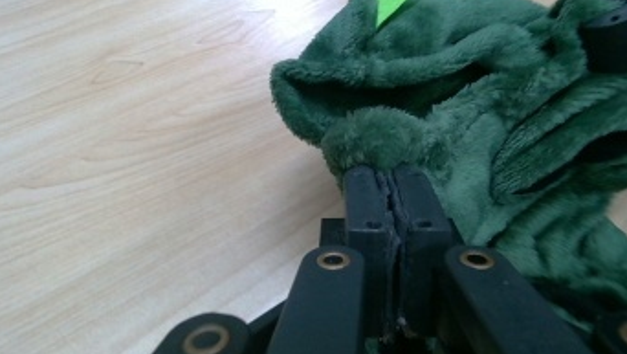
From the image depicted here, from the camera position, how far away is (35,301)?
0.603ft

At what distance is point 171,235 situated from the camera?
7.91 inches

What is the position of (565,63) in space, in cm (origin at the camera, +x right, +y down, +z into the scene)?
(9.3, -4.2, 14.0)

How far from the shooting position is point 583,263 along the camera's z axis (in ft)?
0.515

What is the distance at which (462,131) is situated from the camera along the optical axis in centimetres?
13.7

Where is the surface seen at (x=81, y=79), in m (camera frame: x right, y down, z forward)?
(-0.140, -0.059, 0.250)

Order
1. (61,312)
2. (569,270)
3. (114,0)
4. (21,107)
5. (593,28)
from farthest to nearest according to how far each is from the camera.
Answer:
(114,0)
(21,107)
(61,312)
(569,270)
(593,28)

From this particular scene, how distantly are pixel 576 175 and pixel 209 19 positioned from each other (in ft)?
0.809

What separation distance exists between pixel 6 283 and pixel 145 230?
0.199ft

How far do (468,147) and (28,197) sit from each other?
0.694ft

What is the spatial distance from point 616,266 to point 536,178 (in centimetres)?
5.7

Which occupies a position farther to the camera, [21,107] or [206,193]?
[21,107]

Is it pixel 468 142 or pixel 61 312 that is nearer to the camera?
pixel 468 142

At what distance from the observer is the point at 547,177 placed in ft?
0.505

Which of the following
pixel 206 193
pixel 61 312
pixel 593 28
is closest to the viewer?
pixel 593 28

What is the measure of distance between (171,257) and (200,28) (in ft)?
0.537

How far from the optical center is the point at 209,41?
0.272 meters

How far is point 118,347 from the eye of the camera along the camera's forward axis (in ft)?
0.572

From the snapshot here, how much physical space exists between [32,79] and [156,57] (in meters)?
0.072

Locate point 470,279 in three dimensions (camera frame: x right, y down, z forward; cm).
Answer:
(2.6, 1.7, 6.3)

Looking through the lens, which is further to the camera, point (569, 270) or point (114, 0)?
point (114, 0)

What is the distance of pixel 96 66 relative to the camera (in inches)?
10.08

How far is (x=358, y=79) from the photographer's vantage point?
13.6 cm
